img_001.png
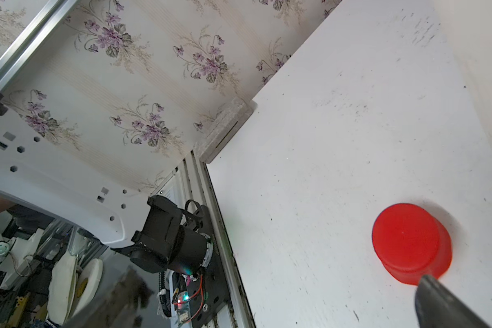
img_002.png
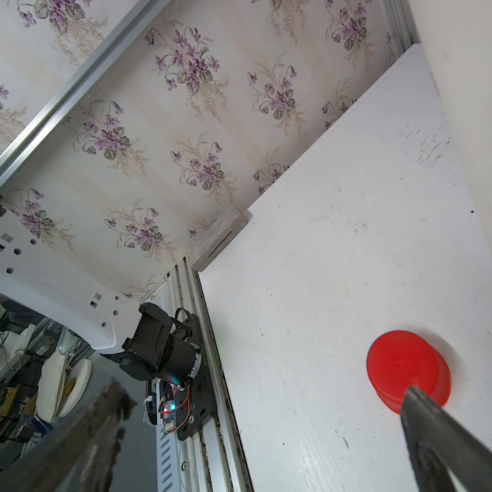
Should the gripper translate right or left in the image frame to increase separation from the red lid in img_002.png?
left

